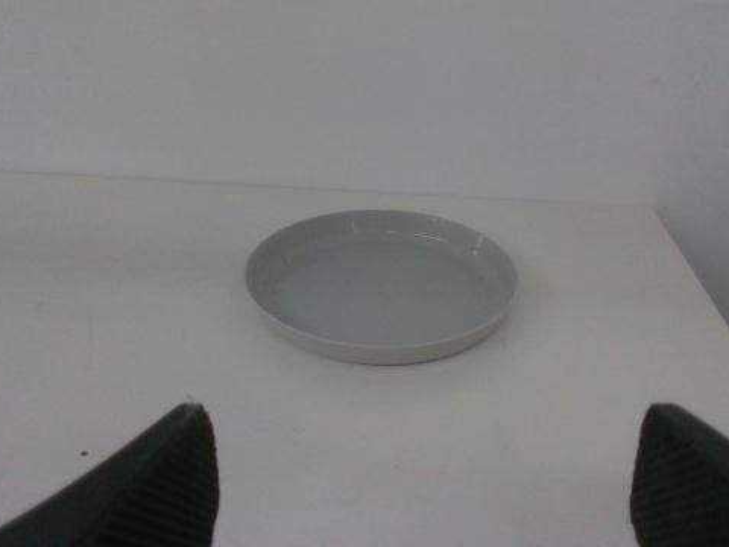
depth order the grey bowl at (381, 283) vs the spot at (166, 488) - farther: grey bowl at (381, 283)
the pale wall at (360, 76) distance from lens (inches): 22.8
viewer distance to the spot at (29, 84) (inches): 23.9
